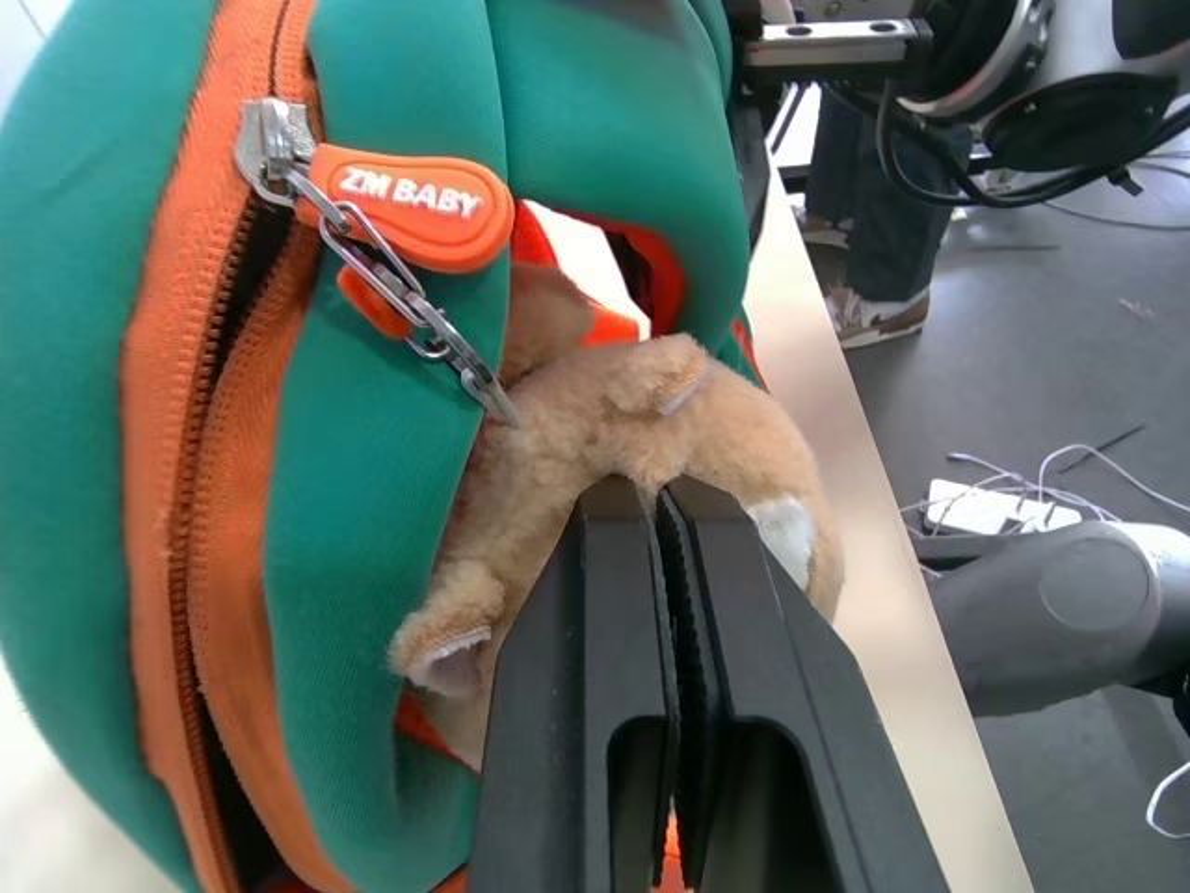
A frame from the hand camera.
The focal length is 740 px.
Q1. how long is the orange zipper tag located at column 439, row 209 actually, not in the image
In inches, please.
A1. 0.8 inches

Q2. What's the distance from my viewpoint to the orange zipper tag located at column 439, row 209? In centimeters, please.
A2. 8.7 centimeters

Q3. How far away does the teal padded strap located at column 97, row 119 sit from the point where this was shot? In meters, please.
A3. 0.090 meters

